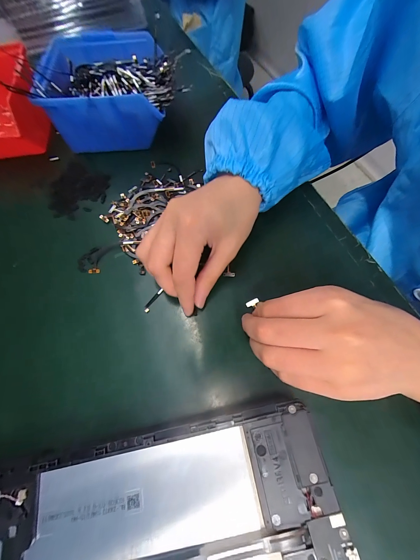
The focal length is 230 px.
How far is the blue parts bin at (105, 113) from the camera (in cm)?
27.6
